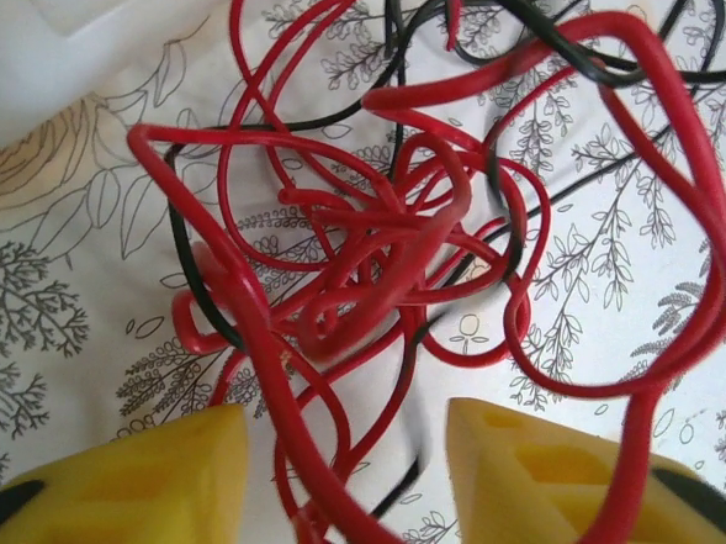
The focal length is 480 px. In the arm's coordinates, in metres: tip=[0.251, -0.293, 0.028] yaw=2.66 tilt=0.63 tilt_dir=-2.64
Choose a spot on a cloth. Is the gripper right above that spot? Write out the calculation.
Cloth: pixel (62, 359)
Going straight down, the gripper lands at: (327, 412)
Gap right in the picture ≈ -0.050 m
Gap up in the picture ≈ 0.014 m
Picture right, in the arm's axes = (cos(yaw), sin(yaw)) = (cos(2.66), sin(2.66)) = (-0.886, 0.463)
Picture up, in the arm's axes = (-sin(yaw), cos(yaw)) = (-0.463, -0.886)
Move = gap right · picture right + gap up · picture up = -0.050 · (-0.886, 0.463) + 0.014 · (-0.463, -0.886) = (0.038, -0.036) m
New position = tip + move = (0.251, -0.293) + (0.038, -0.036) = (0.289, -0.329) m
Length of the move = √(0.038² + (-0.036)²) = 0.052 m
Lined up (within 0.02 m)? 0.052 ≥ 0.02, so no
